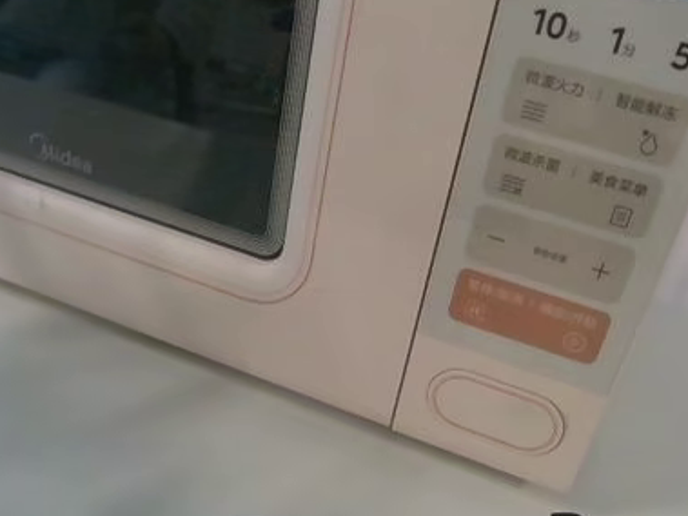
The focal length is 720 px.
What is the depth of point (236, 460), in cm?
30.1
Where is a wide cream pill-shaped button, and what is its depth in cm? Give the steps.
Position in the image: (496, 407)
Opposite edges: (430, 390), (562, 436)
Apparent size = sqrt((562 - 430)^2 + (436 - 390)^2) = 140 px
True size ≈ 5.7 cm
Distance from the camera = focal length * true size / apparent size = 720 * 5.7 / 140 = 29.3 cm
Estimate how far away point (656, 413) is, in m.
0.399
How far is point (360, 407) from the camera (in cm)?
32.0
